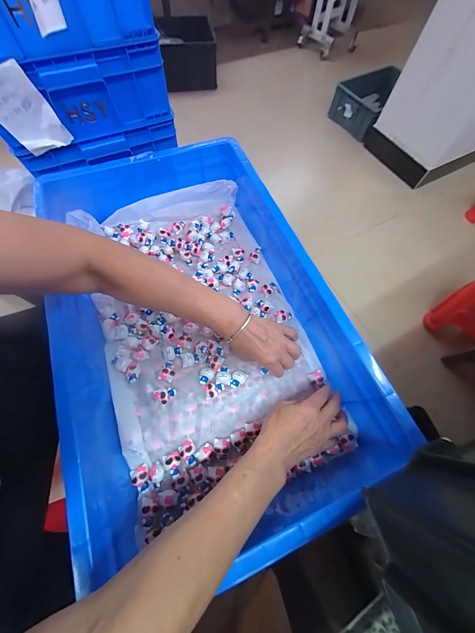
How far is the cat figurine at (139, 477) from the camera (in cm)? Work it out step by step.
Opposite edges: (139, 465), (139, 491)
Actual size ≈ 3.9 cm
Apparent size = 491 - 465 = 26 px
Focal length ≈ 230 px
Depth = focal length · actual size / apparent size = 230 · 3.9 / 26 = 34.5 cm
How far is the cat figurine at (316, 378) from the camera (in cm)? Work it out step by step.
Opposite edges: (313, 371), (320, 388)
Actual size ≈ 3.2 cm
Apparent size = √((320 - 313)² + (388 - 371)²) = 18 px
Depth = focal length · actual size / apparent size = 230 · 3.2 / 18 = 40.9 cm
